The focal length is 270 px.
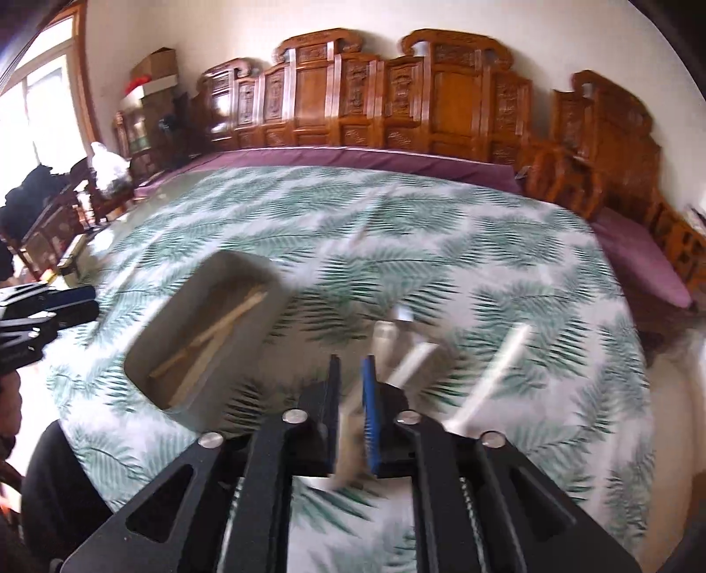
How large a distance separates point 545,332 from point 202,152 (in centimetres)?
209.9

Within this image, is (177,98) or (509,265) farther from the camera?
(177,98)

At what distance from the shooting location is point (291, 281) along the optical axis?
1.179 feet

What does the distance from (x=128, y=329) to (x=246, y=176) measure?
54.0cm

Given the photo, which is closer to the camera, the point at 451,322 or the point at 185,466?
the point at 185,466

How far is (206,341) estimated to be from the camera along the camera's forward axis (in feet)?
0.967

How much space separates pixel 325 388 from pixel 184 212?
26.73 inches

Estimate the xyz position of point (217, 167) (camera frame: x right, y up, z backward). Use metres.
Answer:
(-0.702, 0.684, -1.188)

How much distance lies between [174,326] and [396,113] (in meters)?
1.234

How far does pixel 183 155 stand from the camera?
1433 mm

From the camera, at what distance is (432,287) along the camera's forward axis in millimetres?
337

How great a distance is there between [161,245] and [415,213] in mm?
522

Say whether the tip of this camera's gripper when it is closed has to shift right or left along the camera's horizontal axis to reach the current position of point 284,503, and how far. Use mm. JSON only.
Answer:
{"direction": "left", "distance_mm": 17}

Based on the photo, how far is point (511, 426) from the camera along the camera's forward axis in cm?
20.5

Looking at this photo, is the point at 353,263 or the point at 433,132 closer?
the point at 353,263

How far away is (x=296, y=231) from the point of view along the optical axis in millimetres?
448

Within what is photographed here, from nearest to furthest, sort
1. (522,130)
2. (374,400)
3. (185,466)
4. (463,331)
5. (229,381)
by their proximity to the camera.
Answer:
1. (185,466)
2. (374,400)
3. (229,381)
4. (463,331)
5. (522,130)

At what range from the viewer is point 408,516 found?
163 mm

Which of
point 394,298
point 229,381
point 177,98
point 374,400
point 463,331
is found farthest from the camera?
point 177,98

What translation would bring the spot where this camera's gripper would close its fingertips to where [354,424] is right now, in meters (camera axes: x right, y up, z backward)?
(0.002, -0.074, -0.090)

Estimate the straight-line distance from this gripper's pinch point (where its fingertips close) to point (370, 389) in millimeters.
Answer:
31

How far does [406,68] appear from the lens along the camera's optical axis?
2.914 feet

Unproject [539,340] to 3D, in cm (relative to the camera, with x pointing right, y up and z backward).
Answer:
(22.6, -5.1, -26.7)

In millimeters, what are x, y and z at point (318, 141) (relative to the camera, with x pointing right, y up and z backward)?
(-170, 815, -1243)

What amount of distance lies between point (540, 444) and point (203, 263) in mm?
439

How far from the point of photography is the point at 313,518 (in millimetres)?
166

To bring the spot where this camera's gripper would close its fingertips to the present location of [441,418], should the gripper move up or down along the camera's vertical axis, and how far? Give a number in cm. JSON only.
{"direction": "down", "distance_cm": 7.5}
